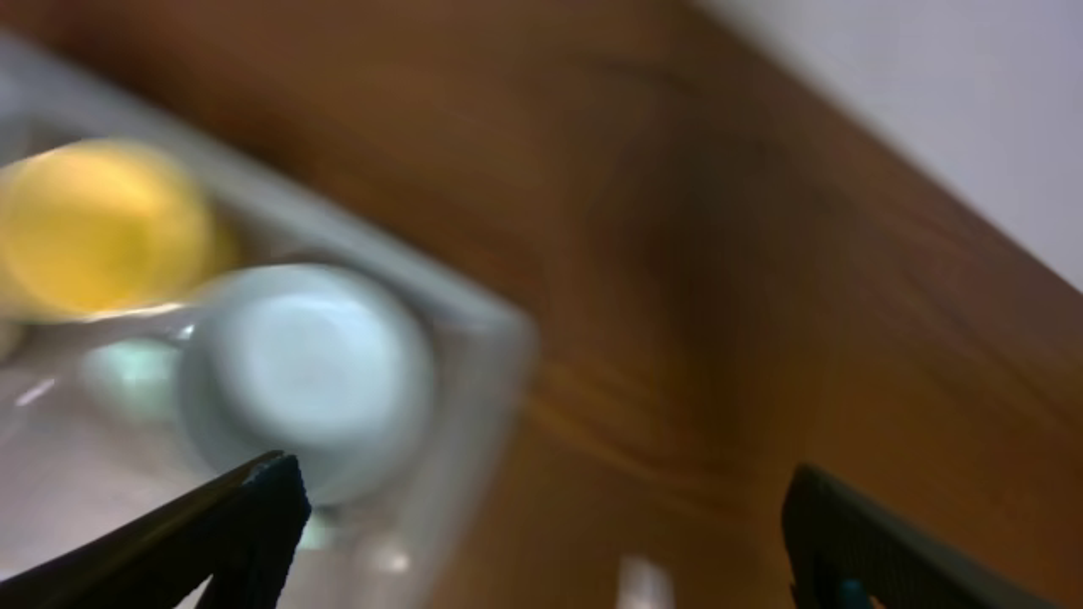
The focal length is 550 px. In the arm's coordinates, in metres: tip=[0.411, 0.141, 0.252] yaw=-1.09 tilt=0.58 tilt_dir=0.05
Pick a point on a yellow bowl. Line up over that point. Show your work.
Yellow bowl: at (107, 222)
Where the gripper would land: (427, 394)
Error right in the image ≈ -0.146 m
Error up in the image ≈ 0.082 m
Image right, in the arm's axes = (cos(yaw), sin(yaw)) = (cos(-1.09), sin(-1.09)) = (0.462, -0.887)
Image up, in the arm's axes = (-sin(yaw), cos(yaw)) = (0.887, 0.462)
Move = error right × image right + error up × image up = -0.146 × (0.462, -0.887) + 0.082 × (0.887, 0.462) = (0.005, 0.167) m
Target = tip + move = (0.411, 0.141) + (0.005, 0.167) = (0.416, 0.308) m
Length of the move = √(0.005² + 0.167²) = 0.167 m
Lined up to begin with (within 0.02 m)? 0.167 ≥ 0.02, so no
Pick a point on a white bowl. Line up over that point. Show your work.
White bowl: at (307, 381)
Where the gripper would land: (427, 394)
Error right in the image ≈ -0.071 m
Error up in the image ≈ 0.008 m
Image right, in the arm's axes = (cos(yaw), sin(yaw)) = (cos(-1.09), sin(-1.09)) = (0.462, -0.887)
Image up, in the arm's axes = (-sin(yaw), cos(yaw)) = (0.887, 0.462)
Move = error right × image right + error up × image up = -0.071 × (0.462, -0.887) + 0.008 × (0.887, 0.462) = (-0.026, 0.067) m
Target = tip + move = (0.411, 0.141) + (-0.026, 0.067) = (0.385, 0.208) m
Length of the move = √((-0.026)² + 0.067²) = 0.072 m
Lined up to begin with (within 0.02 m)? 0.072 ≥ 0.02, so no
